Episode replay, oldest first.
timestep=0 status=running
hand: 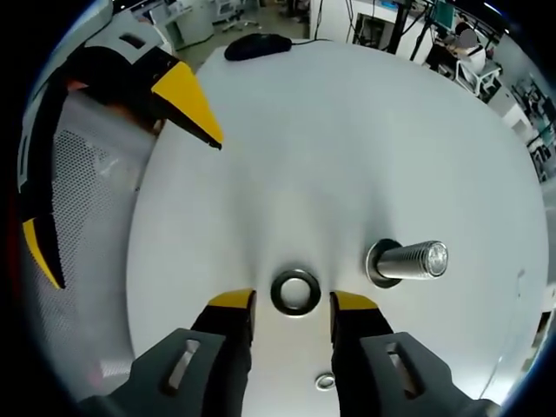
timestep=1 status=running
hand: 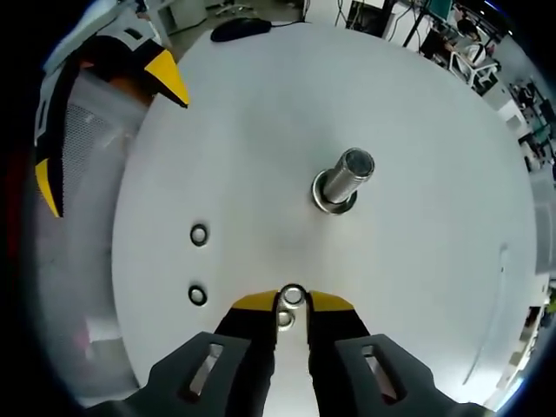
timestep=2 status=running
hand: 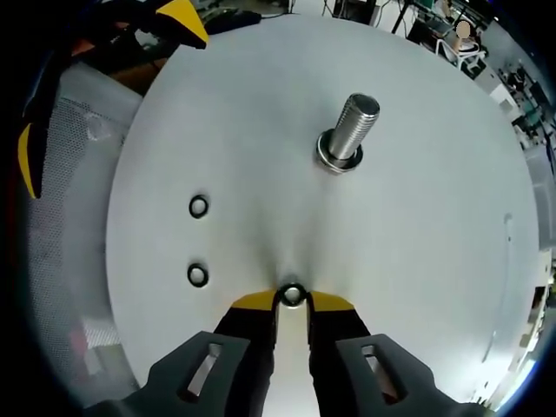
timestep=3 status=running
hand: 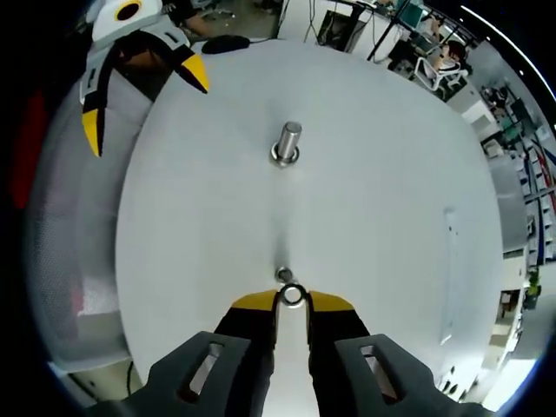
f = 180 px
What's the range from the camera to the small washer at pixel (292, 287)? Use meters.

about 0.118 m

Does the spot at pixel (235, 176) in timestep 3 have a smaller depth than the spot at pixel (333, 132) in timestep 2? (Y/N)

N

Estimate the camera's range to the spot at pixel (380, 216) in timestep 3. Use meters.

about 0.240 m

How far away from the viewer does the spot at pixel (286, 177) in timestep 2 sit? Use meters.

about 0.138 m

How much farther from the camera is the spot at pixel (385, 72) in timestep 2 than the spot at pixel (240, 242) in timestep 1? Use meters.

0.027 m

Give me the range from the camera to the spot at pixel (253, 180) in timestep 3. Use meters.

about 0.221 m

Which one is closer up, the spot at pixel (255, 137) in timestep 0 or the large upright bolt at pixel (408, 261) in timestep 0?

the large upright bolt at pixel (408, 261) in timestep 0

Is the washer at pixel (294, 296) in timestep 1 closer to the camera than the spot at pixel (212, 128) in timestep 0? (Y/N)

N

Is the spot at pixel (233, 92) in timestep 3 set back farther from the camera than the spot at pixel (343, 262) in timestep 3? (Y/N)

Y

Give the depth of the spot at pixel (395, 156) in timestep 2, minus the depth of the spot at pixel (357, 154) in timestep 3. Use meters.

-0.114 m

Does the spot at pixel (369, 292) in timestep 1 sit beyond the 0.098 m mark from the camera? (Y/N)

Y

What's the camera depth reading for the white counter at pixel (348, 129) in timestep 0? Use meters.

about 0.159 m

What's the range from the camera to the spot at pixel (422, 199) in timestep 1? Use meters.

about 0.152 m

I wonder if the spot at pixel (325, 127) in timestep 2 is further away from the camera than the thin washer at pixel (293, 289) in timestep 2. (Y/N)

Y

